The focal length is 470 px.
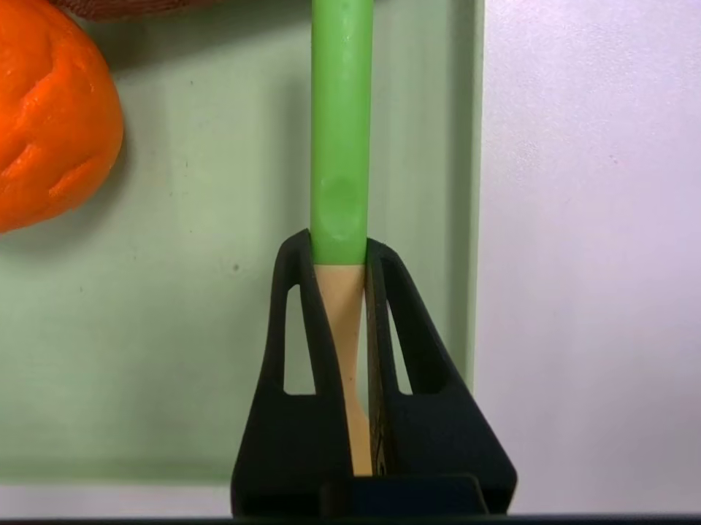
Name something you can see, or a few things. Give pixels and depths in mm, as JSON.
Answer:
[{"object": "green-handled utensil", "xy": [340, 130], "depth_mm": 107}, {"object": "green tray", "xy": [166, 329], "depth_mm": 183}]

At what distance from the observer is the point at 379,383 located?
8.4 cm

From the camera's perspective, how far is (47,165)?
0.375 ft

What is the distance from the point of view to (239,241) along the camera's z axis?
174 mm

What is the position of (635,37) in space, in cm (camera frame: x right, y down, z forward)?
(9.0, -7.2, 15.9)

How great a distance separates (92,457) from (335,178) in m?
0.177

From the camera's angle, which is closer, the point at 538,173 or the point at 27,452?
the point at 538,173

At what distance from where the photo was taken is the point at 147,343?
18.5 cm

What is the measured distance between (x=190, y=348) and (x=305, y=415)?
0.125 metres

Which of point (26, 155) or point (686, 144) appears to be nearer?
point (26, 155)

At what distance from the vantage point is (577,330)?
182 mm

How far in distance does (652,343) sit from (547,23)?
12.0cm

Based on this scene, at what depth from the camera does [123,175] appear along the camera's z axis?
0.169 m

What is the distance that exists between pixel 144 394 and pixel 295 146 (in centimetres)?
12.0

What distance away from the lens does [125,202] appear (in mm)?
171

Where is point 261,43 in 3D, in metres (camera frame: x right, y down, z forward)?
(-0.031, -0.075, 0.158)

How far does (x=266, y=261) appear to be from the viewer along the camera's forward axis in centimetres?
17.6

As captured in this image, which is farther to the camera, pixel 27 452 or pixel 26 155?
pixel 27 452
